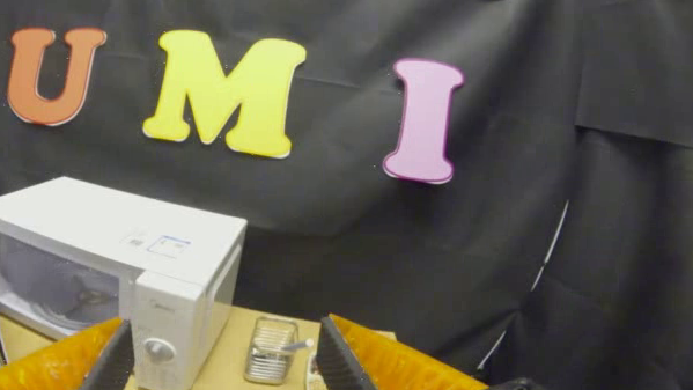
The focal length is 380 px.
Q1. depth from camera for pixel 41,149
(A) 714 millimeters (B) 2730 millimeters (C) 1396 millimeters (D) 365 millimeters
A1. A

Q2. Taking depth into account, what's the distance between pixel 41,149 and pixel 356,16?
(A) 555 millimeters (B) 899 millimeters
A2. B

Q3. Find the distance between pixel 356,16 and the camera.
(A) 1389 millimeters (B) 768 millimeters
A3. B

